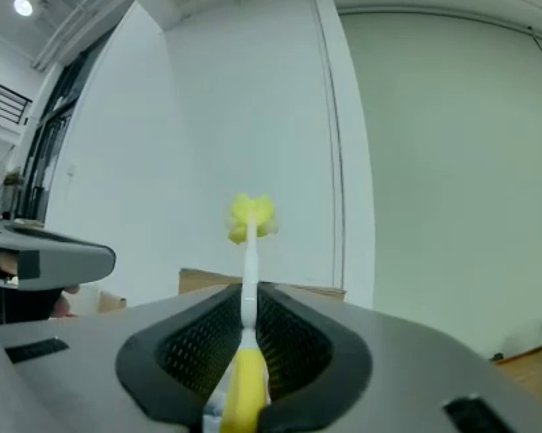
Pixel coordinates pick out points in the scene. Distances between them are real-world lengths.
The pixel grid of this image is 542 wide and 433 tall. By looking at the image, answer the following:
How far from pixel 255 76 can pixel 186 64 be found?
21.93 inches

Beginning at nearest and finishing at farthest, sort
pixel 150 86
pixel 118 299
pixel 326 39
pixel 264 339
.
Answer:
pixel 264 339 → pixel 326 39 → pixel 118 299 → pixel 150 86

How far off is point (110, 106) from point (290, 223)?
1663 mm

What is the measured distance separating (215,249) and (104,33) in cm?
539.4

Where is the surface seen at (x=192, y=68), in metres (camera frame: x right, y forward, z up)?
(-0.469, 0.951, 0.897)

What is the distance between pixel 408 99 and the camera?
0.810 meters

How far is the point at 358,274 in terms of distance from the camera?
611 mm

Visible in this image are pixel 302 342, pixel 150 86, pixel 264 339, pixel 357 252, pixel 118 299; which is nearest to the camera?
pixel 302 342

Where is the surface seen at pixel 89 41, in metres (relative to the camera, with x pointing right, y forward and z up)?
(-4.079, 2.355, 3.818)

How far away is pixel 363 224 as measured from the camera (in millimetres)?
626

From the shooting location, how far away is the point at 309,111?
29.26 inches

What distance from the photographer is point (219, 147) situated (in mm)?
824

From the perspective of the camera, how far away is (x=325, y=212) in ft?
2.252

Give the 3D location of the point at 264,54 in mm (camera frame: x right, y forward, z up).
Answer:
(-19, 836, 837)

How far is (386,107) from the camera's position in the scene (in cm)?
83.6

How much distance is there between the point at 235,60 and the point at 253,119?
0.451 m

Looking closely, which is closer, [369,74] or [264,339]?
[264,339]

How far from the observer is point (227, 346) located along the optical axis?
0.320 feet

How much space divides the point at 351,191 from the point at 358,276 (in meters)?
0.272

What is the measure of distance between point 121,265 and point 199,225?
1.763 feet

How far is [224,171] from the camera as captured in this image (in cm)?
80.1

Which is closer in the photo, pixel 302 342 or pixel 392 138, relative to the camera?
pixel 302 342

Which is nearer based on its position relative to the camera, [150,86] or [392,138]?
[392,138]
